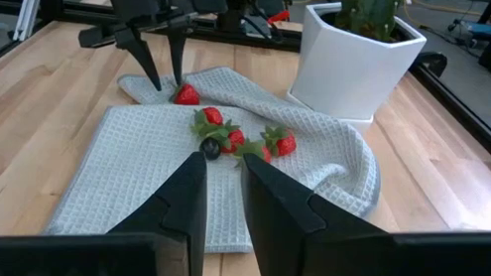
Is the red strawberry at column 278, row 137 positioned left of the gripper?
No
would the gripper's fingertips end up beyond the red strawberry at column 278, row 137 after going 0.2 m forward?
No
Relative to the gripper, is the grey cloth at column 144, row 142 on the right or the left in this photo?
left
